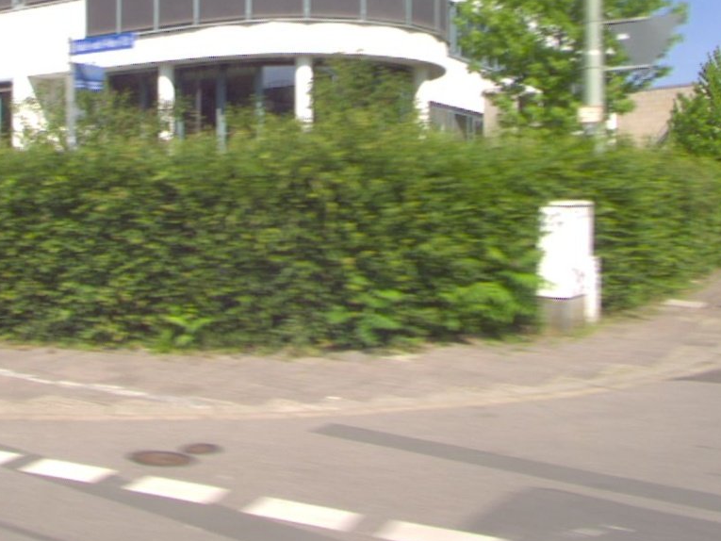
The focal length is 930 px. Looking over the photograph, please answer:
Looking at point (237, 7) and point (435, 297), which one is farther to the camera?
point (237, 7)

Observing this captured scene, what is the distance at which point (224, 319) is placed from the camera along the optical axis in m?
9.07

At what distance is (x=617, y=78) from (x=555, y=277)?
7.98 m

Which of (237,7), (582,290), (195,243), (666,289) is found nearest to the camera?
(195,243)

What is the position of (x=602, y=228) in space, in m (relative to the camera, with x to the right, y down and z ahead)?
(3.11, -0.56, 12.94)

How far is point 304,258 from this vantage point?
29.3 feet

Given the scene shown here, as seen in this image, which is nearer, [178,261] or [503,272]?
[178,261]

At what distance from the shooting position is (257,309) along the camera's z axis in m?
9.00

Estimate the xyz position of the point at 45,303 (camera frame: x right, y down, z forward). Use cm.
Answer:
(-312, 33, 890)

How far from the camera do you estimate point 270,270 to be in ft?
29.4

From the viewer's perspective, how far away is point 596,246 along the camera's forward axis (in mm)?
12270

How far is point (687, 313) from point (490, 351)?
12.3 feet

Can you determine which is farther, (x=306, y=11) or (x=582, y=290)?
(x=306, y=11)

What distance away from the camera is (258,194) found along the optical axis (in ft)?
28.6

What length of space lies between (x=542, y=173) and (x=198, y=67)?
370 inches

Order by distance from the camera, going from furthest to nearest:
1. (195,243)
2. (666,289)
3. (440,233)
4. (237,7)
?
1. (237,7)
2. (666,289)
3. (440,233)
4. (195,243)

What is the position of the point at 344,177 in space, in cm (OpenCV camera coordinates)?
(-17, -87, 910)

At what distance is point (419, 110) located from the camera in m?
28.0

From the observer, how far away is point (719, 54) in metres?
73.6

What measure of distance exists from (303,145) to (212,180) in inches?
39.3

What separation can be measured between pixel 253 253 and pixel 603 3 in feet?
35.8

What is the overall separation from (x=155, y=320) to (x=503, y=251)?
3905mm

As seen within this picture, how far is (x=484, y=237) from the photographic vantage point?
10.5m
